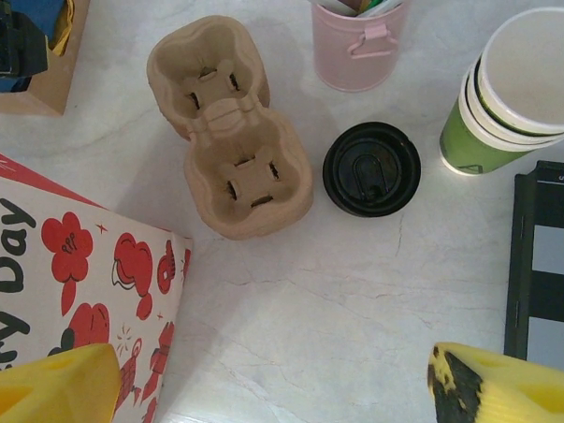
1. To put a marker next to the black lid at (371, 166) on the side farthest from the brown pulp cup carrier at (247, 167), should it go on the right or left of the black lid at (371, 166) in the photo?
Right
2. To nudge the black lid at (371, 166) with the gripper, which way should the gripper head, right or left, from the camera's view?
Right
